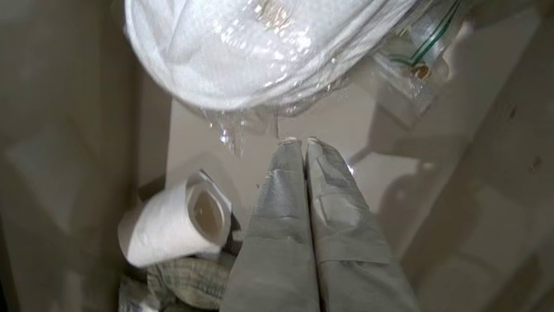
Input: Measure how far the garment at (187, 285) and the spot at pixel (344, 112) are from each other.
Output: 22.1 cm.
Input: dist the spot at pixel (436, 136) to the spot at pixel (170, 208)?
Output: 22.7 cm.
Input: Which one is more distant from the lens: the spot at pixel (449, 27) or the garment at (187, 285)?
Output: The garment at (187, 285).
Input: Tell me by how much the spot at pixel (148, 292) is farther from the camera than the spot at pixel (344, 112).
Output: 15.7 cm.
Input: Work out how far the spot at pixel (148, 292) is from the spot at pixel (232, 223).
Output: 14.7 cm.
